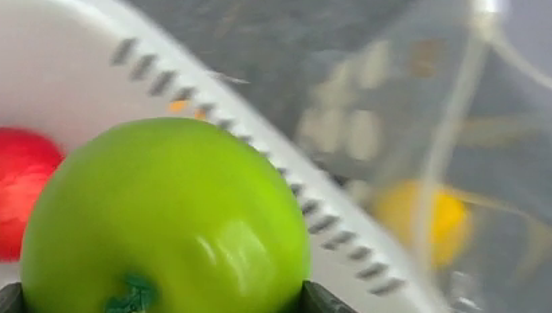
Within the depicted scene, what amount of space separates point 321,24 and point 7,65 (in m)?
0.36

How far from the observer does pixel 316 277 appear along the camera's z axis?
0.32 meters

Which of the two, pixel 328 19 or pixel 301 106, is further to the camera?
pixel 328 19

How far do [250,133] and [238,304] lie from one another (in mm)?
168

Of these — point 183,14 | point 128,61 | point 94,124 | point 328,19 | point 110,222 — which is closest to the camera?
point 110,222

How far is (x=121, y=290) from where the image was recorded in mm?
115

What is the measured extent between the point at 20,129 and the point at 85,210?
0.22m

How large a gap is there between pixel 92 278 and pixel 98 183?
21 mm

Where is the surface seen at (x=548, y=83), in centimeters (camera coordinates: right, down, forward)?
(30.6, -7.9, 74.2)

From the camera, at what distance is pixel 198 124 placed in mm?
139

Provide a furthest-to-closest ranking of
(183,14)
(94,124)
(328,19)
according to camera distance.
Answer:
(328,19) > (183,14) > (94,124)

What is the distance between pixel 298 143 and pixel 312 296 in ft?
1.21

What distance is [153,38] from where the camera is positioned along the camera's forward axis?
0.27 metres

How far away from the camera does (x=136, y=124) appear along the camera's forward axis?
13.8cm

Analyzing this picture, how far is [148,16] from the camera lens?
471 millimetres

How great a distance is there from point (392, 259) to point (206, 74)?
0.427 feet

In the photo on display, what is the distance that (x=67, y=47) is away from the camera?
270 millimetres

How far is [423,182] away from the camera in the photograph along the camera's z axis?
297 mm

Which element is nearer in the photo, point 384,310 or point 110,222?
point 110,222

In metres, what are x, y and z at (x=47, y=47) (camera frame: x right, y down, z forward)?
(-0.109, -0.052, 0.270)

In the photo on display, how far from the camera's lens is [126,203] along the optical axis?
0.389 ft

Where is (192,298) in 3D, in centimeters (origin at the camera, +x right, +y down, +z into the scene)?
(-1.7, 2.9, 11.7)

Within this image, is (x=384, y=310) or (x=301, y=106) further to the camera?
(x=301, y=106)
